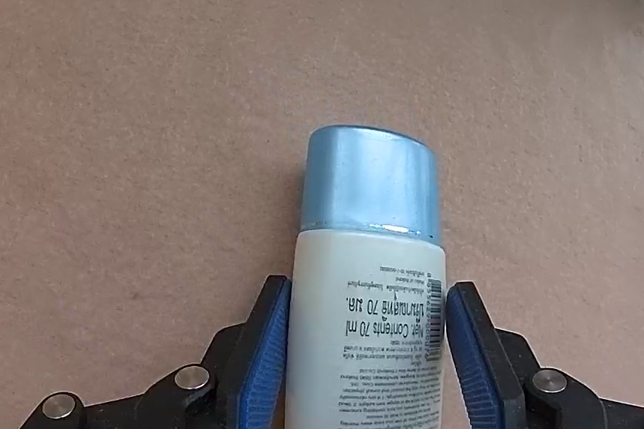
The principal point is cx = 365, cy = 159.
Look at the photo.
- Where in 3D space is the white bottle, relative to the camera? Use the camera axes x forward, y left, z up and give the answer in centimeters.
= (10.2, 0.1, -3.3)
